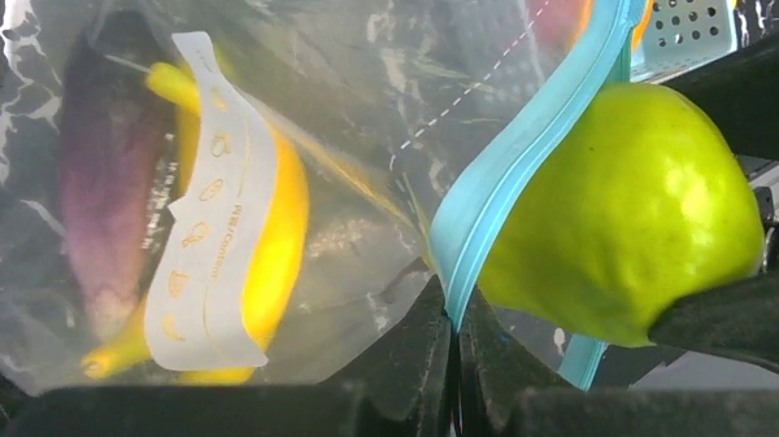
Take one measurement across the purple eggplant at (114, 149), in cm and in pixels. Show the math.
Real span ≈ 16.0 cm
Endpoints: (114, 13), (114, 332)
Span in pixels = 332 − 13 = 319 px
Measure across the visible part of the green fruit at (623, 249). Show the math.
Real span ≈ 6.6 cm
Endpoints: (563, 327), (717, 130)
Span in pixels = √((717 − 563)² + (327 − 130)²) = 250 px
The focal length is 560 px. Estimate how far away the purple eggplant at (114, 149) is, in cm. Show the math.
Depth = focal length × real span / span in pixels = 560 × 16.0 / 319 = 28.1 cm
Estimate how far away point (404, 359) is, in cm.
8.8
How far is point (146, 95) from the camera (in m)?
0.274
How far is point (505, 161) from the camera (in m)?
0.126
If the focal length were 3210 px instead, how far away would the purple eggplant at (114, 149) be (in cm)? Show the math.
Depth = focal length × real span / span in pixels = 3210 × 16.0 / 319 = 161.0 cm
